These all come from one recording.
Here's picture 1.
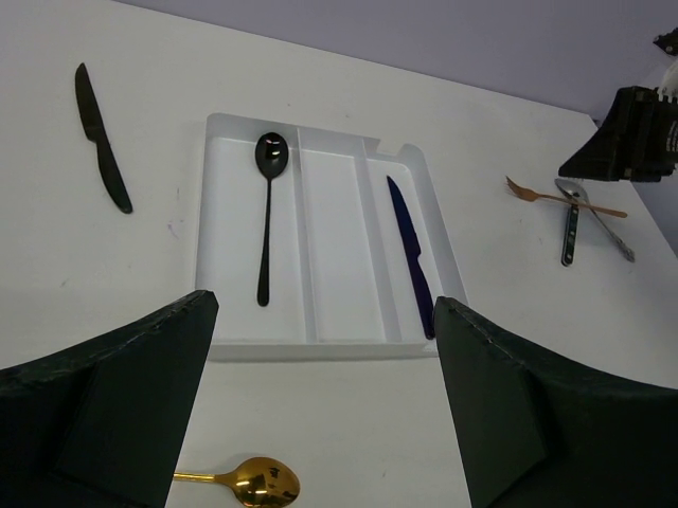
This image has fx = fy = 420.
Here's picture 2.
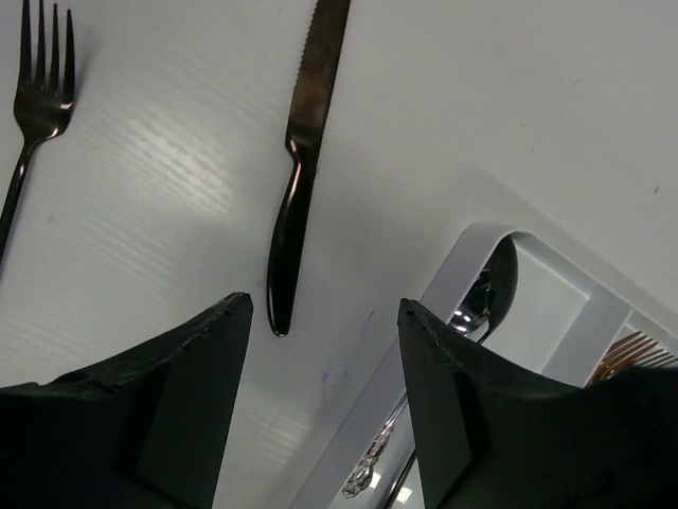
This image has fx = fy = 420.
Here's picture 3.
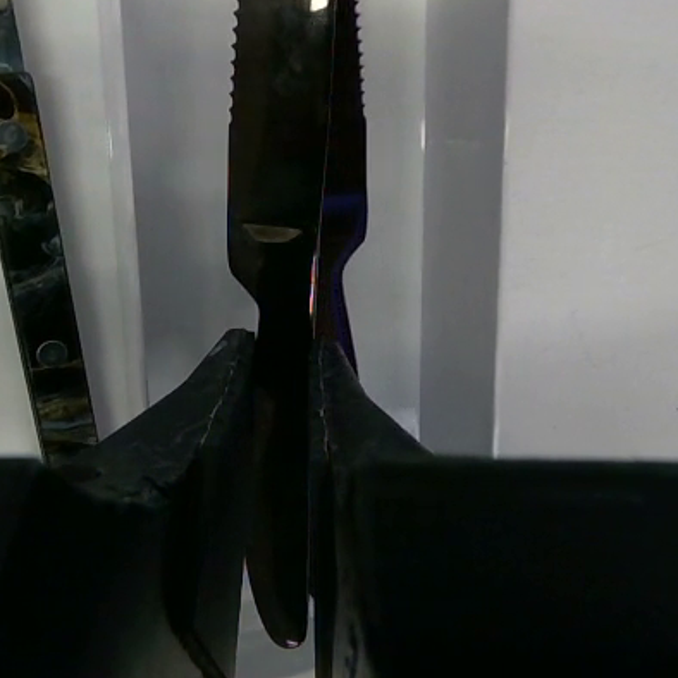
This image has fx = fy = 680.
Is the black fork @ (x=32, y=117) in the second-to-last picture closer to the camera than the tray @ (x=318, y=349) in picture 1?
Yes

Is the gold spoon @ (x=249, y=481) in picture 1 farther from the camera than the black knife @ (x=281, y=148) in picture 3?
Yes

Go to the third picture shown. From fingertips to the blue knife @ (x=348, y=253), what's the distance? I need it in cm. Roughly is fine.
3

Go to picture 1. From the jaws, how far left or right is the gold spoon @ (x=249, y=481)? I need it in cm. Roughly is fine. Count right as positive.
-6

